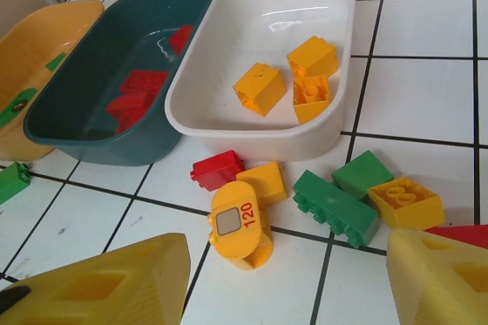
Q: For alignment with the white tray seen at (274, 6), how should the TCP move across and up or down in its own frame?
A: left by 0.009 metres / up by 0.010 metres
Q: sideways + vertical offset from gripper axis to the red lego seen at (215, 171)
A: left by 0.056 metres / down by 0.096 metres
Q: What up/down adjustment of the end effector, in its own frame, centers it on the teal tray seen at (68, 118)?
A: down by 0.099 metres
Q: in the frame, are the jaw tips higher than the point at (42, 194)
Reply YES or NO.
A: NO
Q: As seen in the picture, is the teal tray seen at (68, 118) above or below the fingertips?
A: above
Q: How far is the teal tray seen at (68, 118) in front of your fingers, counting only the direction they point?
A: ~0.286 metres
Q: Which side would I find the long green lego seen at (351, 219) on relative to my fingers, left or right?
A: right
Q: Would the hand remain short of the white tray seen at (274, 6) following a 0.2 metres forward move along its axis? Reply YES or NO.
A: YES
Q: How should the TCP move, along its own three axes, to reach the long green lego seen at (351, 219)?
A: right by 0.048 metres / down by 0.094 metres / forward by 0.116 metres
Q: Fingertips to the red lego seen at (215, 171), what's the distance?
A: ~0.209 metres
